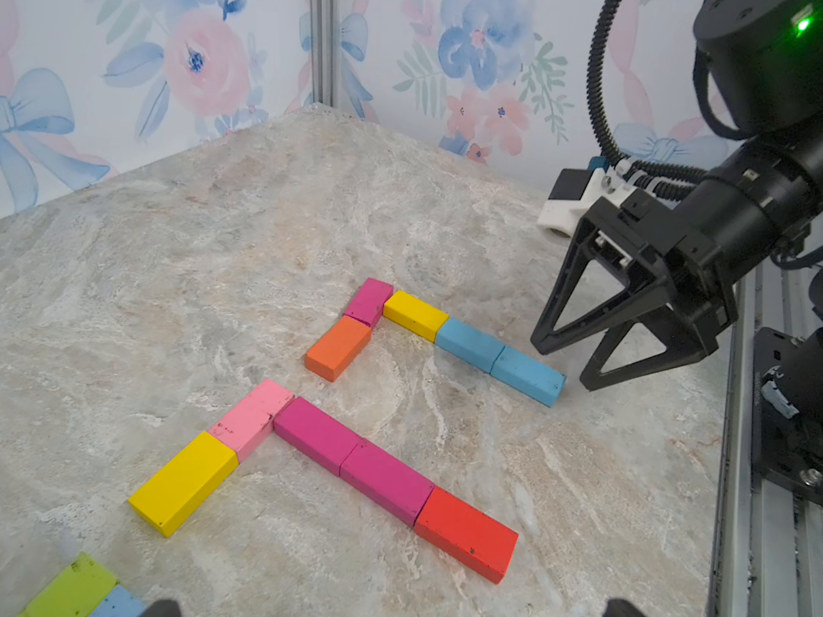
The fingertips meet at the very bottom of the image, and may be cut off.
> What's the sideways correction so the jaws line up with the building blocks in millimeters? Use a full sentence.
The left/right gap between the gripper fingers and the building blocks measures 5mm left.
> How much reach is still needed along the approach axis to get level with the building blocks in millimeters? Use a full sentence.
The along-axis distance from the fingertips to the building blocks works out to 169mm.
